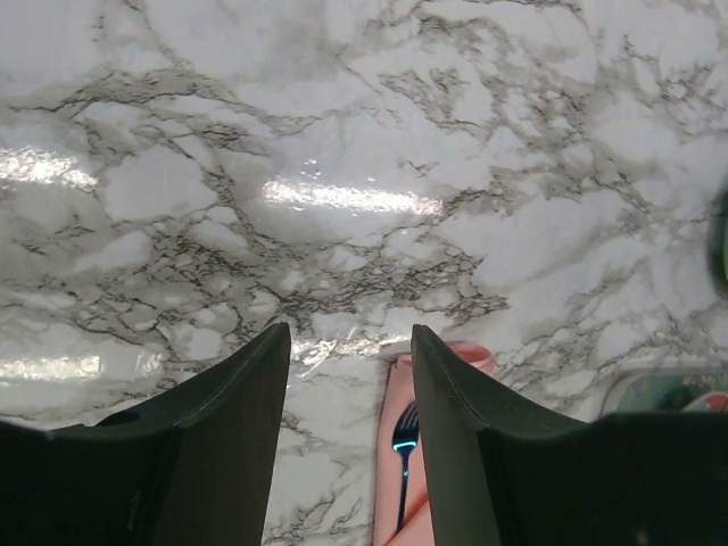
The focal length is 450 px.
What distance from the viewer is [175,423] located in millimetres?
69

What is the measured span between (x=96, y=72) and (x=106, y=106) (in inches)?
0.65

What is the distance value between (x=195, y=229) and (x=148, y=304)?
0.169 ft

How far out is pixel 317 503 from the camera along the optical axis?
343mm

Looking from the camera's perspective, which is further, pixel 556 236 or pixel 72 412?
pixel 556 236

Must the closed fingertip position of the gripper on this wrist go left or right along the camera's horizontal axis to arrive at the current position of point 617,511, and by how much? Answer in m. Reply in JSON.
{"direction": "right", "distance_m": 0.025}

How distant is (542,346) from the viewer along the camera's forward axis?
426 millimetres

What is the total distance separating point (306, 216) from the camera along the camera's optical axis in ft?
0.959

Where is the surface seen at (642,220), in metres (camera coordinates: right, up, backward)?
(0.286, 0.061, -0.459)

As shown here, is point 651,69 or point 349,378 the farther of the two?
point 651,69

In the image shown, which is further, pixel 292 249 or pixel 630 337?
pixel 630 337

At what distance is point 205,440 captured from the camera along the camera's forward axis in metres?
0.073

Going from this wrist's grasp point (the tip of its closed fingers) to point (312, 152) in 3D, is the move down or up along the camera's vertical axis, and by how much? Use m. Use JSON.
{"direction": "up", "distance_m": 0.099}

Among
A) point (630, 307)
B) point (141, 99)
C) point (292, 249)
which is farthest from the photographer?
point (630, 307)

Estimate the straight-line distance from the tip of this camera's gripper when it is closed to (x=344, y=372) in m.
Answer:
0.188

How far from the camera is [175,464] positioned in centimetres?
6.2

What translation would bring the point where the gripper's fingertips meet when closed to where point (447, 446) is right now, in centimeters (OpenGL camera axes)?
(2.2, -1.3, 6.5)

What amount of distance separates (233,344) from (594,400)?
40.0cm

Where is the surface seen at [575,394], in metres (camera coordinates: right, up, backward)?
(0.219, -0.122, -0.467)

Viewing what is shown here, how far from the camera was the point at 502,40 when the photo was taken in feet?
1.099

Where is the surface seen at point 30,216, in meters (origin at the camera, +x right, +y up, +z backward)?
(-0.172, 0.032, -0.225)

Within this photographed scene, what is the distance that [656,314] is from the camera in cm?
50.8

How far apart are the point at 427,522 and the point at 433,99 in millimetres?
336

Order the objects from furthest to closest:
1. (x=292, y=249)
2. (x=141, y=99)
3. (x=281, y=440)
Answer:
(x=281, y=440), (x=292, y=249), (x=141, y=99)

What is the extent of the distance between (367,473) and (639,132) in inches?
16.05

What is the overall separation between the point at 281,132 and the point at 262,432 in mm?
210

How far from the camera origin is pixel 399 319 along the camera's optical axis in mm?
343
